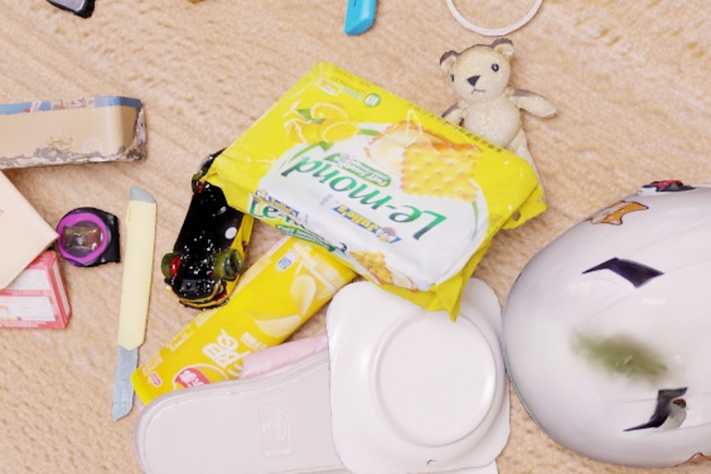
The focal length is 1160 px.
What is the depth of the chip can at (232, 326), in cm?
101.2
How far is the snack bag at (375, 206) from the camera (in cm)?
95.2
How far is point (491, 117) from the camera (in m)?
0.946
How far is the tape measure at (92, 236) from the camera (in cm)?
106.4
